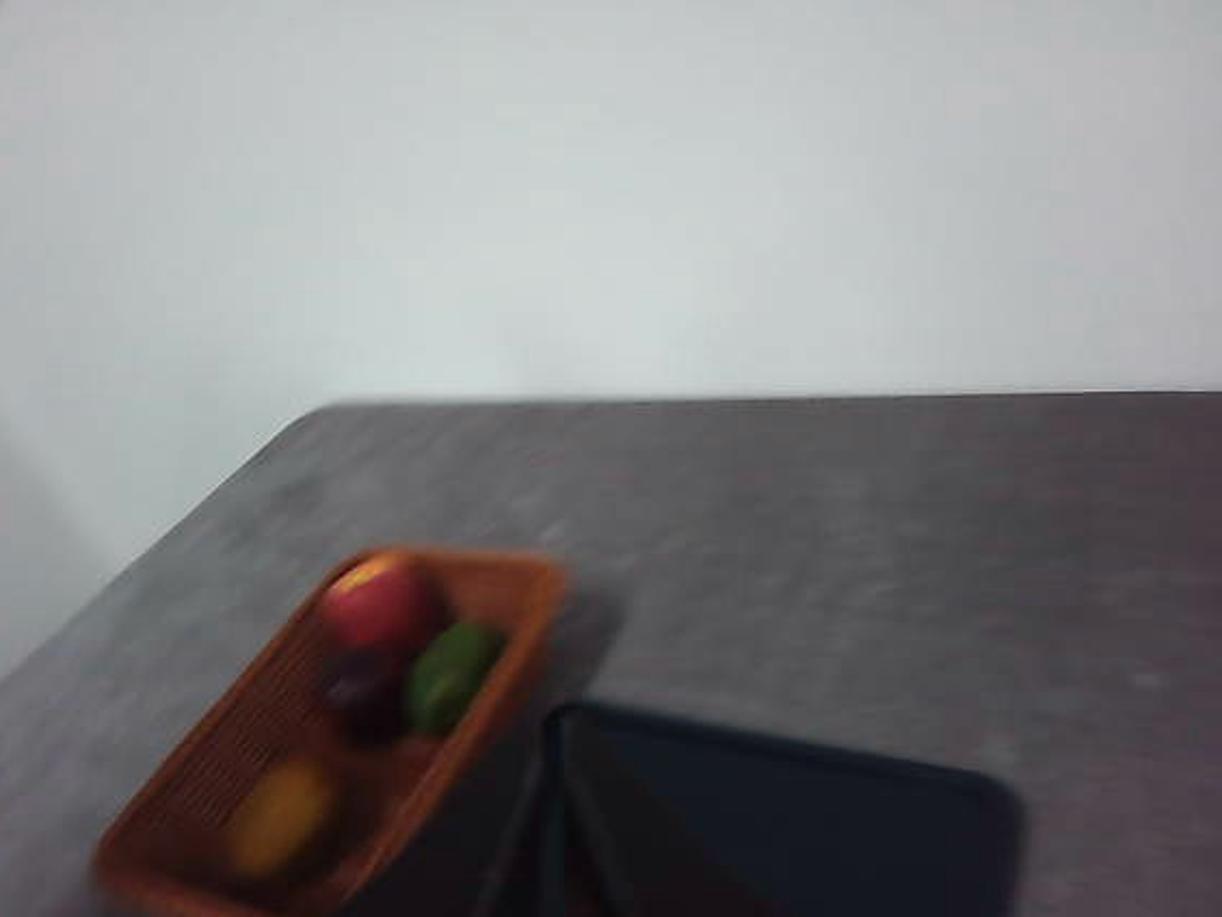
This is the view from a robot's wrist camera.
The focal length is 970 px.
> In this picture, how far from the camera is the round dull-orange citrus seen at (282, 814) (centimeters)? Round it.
Around 54 centimeters.
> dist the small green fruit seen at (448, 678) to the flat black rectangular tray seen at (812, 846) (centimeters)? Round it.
That's roughly 22 centimeters.
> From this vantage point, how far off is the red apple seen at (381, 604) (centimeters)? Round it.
That's 64 centimeters.
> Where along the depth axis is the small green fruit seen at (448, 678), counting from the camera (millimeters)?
Depth: 583 millimeters.
